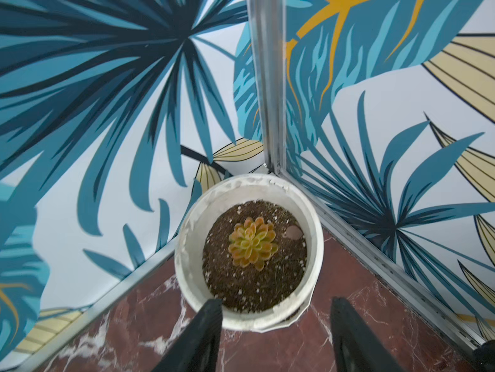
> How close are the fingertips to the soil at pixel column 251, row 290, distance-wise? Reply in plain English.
About 180 mm straight-line.
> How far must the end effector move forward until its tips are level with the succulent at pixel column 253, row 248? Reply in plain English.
Still 147 mm.
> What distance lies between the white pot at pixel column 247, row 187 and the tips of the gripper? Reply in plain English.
Around 212 mm to the white pot at pixel column 247, row 187.
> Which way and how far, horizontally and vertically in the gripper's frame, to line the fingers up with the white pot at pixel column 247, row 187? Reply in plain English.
To center the white pot at pixel column 247, row 187 on the tool axis, the gripper moves 41 mm left and 46 mm down.
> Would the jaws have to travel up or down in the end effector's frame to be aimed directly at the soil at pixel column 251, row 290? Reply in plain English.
For pointing at the soil at pixel column 251, row 290, the required vertical shift in the gripper's own frame is down.
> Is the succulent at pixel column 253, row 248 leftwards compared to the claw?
yes
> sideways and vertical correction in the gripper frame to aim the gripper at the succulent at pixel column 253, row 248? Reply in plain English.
Aligning the claw with the succulent at pixel column 253, row 248 in the gripper frame takes 29 mm left and 98 mm down.
